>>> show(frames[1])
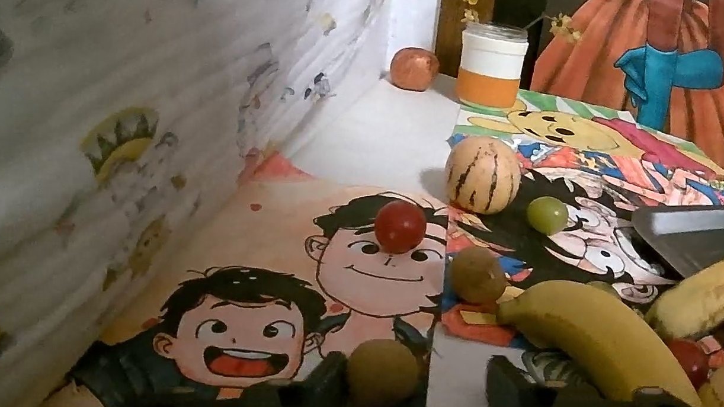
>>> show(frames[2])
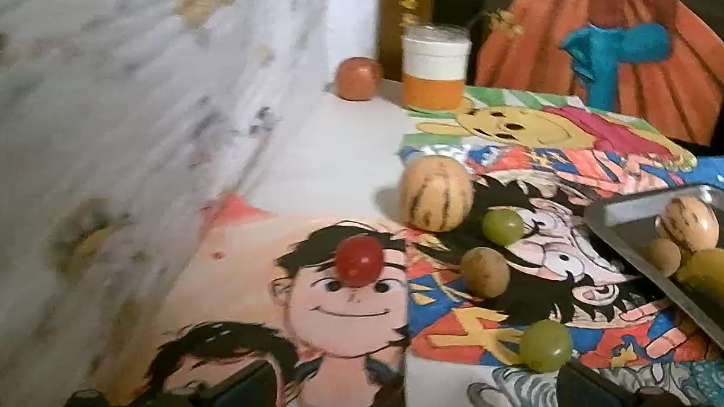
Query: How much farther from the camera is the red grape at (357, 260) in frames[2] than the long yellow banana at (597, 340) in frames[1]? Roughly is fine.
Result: 8 cm
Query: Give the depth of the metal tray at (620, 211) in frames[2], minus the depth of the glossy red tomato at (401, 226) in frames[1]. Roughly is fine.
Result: 10 cm
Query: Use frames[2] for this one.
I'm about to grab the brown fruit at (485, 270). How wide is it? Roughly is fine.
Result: 3 cm
